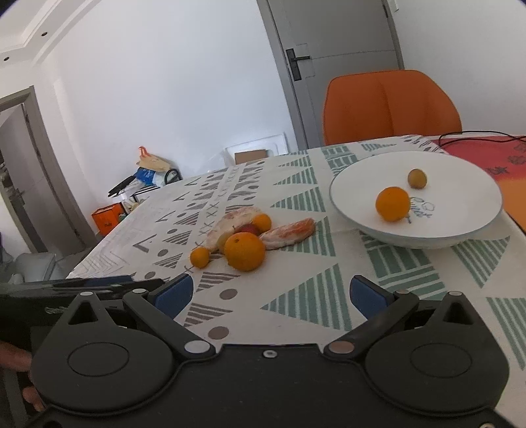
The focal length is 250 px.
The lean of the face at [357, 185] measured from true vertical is 55 deg.
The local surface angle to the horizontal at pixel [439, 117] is 66 deg.
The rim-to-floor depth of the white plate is 1.4 in.
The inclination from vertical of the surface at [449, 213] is 81 deg.
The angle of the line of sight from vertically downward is 61 deg.
